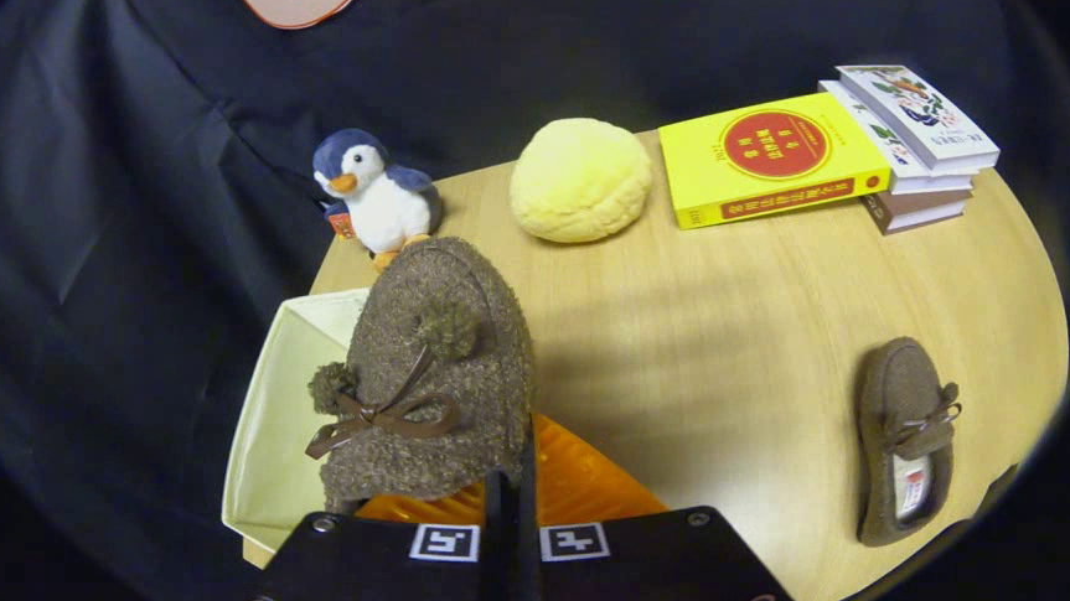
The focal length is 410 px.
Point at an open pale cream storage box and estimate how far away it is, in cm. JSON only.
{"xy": [285, 410], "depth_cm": 32.3}
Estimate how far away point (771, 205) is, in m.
0.385
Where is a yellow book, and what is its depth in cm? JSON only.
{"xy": [770, 157], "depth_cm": 40.2}
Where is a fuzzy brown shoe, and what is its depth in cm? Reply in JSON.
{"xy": [433, 371], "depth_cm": 13.1}
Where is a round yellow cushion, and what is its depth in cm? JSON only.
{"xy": [580, 180], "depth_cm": 41.9}
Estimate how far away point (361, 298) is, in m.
0.338
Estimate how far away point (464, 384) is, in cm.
12.5
